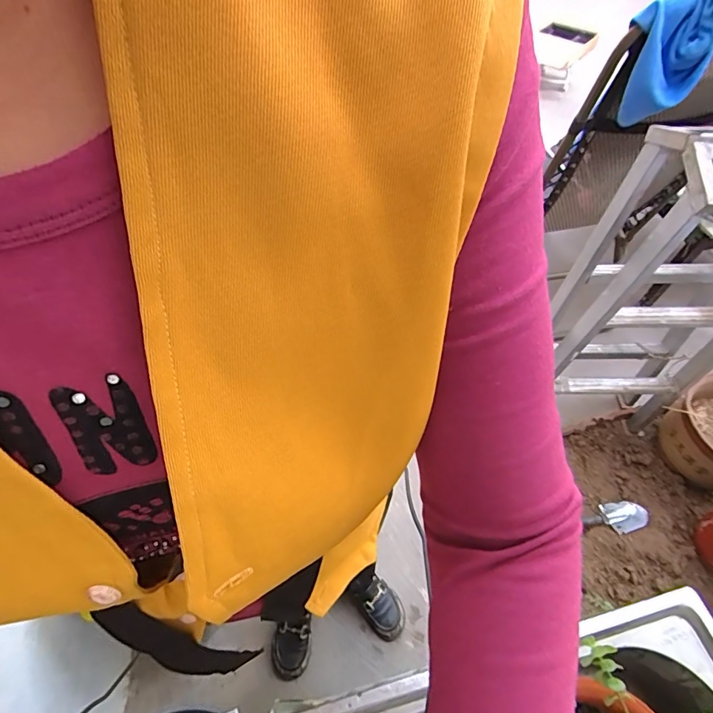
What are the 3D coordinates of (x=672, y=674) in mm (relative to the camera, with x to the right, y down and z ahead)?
(383, 385, 487)

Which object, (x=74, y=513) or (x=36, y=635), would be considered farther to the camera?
(x=36, y=635)

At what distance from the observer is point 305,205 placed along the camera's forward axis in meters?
0.139

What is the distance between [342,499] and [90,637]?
1.042m

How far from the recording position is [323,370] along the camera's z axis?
6.72 inches

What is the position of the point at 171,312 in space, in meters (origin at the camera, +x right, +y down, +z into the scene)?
(-0.062, -0.015, 0.146)

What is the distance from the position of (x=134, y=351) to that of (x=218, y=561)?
3.85 inches

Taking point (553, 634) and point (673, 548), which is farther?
point (673, 548)

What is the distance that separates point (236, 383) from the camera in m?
0.163

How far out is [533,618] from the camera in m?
0.206

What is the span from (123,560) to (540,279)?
0.727ft

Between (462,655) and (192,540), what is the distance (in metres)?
0.153

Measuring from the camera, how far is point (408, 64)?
0.126 meters

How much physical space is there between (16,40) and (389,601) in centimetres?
128.0

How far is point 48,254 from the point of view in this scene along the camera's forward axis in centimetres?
13.2

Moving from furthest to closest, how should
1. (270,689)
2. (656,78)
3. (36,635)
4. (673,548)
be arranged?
1. (673,548)
2. (270,689)
3. (36,635)
4. (656,78)

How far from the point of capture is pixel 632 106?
0.765m

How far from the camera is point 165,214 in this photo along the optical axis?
0.439 feet

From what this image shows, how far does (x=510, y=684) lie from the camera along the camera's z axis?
19.8 cm

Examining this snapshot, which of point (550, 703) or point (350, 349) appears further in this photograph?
point (550, 703)

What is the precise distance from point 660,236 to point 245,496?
0.810 m

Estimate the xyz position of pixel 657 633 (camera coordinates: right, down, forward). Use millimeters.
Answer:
(360, 331, 482)

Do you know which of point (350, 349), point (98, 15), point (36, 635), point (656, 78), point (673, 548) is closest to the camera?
point (98, 15)
